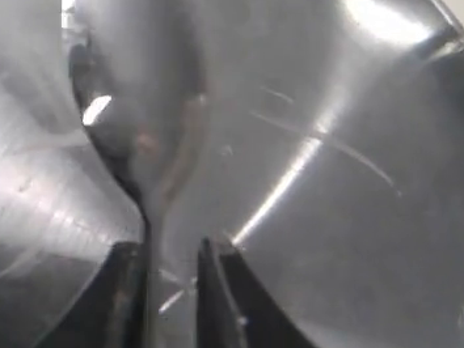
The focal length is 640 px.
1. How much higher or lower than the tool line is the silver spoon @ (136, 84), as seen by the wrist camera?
Move 1.8 centimeters up.
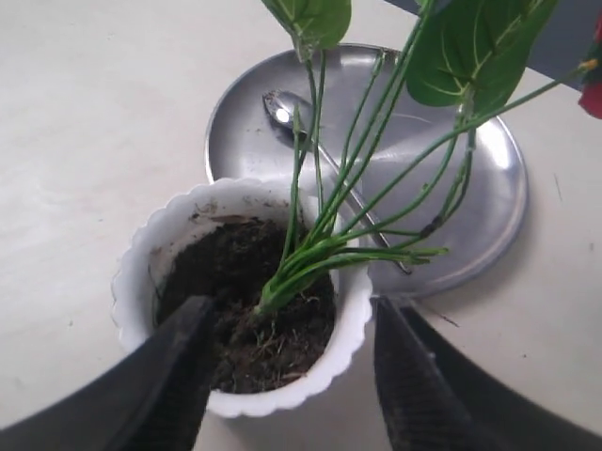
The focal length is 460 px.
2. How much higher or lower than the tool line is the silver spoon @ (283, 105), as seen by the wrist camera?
Move 1.5 centimeters up.
